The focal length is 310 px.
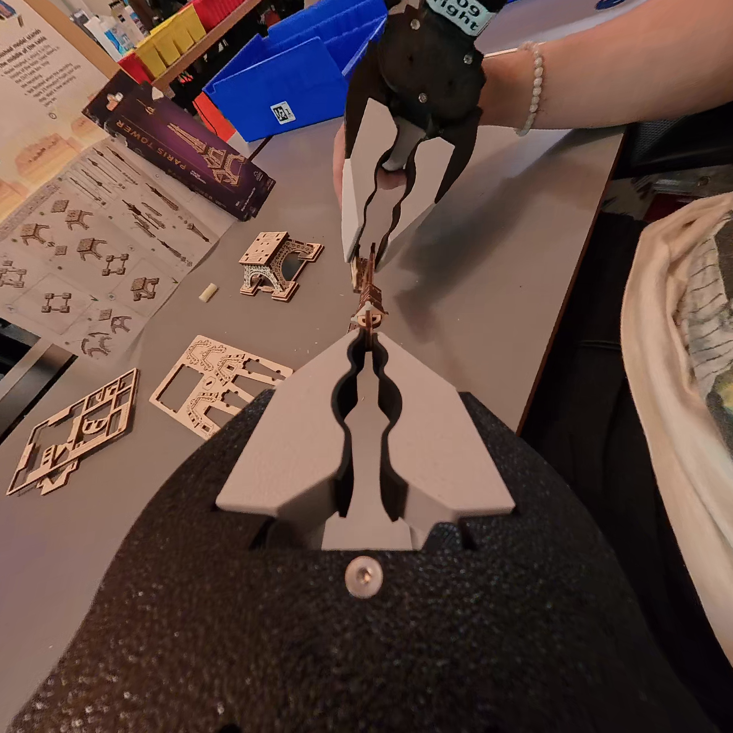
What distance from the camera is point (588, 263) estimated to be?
0.285 meters

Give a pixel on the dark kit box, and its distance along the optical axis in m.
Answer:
[190,154], 0.431 m

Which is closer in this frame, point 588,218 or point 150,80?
point 588,218

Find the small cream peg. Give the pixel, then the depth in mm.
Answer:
(209, 293), 398 mm

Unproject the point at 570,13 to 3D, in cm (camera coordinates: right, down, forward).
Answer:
(27.6, -47.8, 41.6)

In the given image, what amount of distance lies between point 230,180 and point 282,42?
16.87 inches

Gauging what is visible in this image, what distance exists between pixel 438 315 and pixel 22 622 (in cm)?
43.5

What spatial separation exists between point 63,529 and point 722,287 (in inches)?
21.93

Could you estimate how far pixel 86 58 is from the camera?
40.2 cm

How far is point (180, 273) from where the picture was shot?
0.451m

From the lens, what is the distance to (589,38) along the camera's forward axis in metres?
0.241

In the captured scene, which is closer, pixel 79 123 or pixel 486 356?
pixel 486 356

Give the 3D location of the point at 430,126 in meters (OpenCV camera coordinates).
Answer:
(0.045, -0.169, 0.217)

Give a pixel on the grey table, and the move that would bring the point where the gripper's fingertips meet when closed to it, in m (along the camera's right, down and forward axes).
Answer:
(456, 317), offset (0.072, -0.025, 0.095)

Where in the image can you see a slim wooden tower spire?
(367, 285)

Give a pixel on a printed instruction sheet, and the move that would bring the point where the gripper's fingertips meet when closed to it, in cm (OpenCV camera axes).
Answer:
(91,238), offset (-34.3, -14.6, 23.2)

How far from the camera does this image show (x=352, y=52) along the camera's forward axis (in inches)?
23.50

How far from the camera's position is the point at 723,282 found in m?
0.187

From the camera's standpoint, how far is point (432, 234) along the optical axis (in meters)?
0.305

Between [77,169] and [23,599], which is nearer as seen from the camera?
[23,599]

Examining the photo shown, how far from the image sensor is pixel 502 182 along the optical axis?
0.303 metres

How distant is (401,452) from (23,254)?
1.652 ft
